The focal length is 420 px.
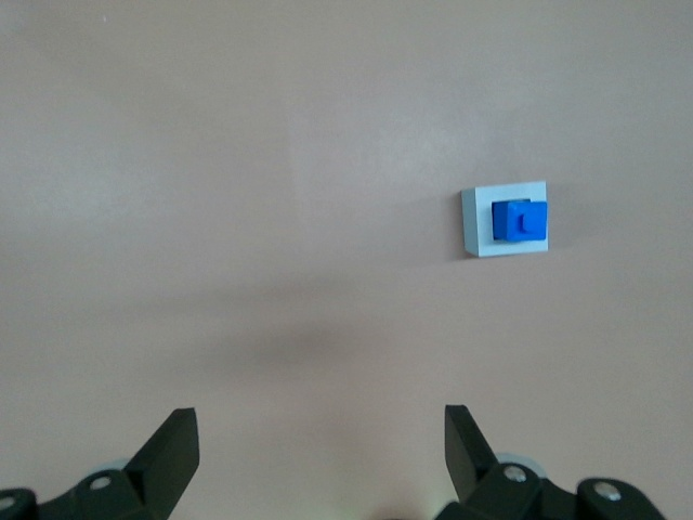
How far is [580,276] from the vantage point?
0.626 m

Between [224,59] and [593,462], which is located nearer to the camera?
[224,59]

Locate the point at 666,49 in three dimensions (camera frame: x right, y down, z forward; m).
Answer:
(0.442, -0.297, 0.580)

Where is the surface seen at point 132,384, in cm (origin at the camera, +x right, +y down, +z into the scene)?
(-35.6, 20.1, 67.5)

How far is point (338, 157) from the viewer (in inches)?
24.24

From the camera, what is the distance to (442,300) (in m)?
0.639

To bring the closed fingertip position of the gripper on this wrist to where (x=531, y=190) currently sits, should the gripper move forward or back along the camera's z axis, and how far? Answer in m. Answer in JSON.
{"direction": "forward", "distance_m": 0.379}

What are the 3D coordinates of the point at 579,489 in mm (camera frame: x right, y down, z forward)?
(54, 54, 97)

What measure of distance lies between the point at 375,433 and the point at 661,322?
18.67 inches

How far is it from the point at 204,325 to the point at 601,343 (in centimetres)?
61.9

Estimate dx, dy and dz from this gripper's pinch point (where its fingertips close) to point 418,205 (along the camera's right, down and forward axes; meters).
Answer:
(0.109, -0.136, 0.466)

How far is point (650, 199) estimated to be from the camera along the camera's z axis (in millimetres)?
608

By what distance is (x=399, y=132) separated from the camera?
23.94 inches

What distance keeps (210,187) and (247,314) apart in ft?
0.663

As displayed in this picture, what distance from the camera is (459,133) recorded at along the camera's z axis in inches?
23.83

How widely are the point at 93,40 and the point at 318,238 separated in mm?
439

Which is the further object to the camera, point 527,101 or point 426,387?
point 426,387

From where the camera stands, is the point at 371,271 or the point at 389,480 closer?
the point at 371,271

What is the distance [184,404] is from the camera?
67.6cm

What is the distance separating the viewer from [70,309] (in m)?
0.662

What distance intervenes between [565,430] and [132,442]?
70.8cm

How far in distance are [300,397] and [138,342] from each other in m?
0.275

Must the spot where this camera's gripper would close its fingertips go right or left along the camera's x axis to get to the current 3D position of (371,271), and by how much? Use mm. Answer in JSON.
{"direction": "right", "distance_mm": 41}

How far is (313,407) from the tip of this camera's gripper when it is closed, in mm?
548

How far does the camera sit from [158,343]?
2.179 feet
